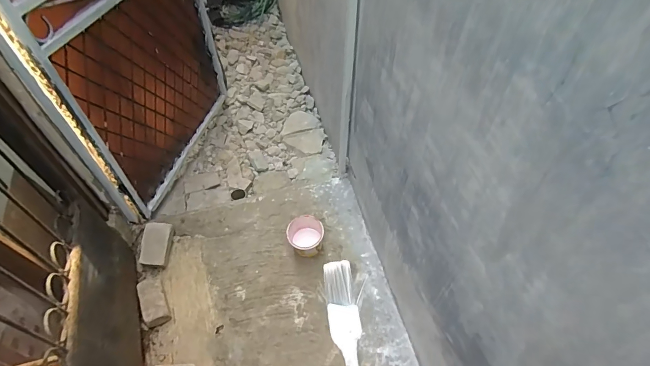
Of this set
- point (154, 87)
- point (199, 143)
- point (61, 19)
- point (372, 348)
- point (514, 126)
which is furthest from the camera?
point (199, 143)

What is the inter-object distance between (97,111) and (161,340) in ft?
3.073

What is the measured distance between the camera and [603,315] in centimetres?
53.8

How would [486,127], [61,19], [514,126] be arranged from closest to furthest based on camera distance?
[514,126] < [486,127] < [61,19]

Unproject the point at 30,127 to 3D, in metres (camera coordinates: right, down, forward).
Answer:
(-0.913, -0.171, 1.093)

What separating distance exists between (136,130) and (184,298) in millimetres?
769

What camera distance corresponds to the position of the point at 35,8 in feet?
3.457

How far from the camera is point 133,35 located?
145.0 cm

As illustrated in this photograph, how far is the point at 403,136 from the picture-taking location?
1.095m

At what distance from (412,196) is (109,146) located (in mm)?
1205

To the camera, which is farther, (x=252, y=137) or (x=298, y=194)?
(x=252, y=137)

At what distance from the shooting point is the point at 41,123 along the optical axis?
1.115 metres

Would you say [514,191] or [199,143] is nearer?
[514,191]

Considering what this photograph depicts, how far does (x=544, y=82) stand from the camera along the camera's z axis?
554 mm

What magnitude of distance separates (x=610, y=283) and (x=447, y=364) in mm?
761

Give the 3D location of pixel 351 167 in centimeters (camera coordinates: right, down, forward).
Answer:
(13.2, -7.8, 174.2)

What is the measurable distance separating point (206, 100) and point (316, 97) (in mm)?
665

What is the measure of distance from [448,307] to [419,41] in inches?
29.57

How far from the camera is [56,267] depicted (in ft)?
3.331

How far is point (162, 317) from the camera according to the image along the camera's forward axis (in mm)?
1459

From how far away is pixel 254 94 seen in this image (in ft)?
7.885

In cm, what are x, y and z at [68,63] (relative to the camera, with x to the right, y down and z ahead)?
(-85.4, -39.8, 117.1)

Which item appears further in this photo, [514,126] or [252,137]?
[252,137]
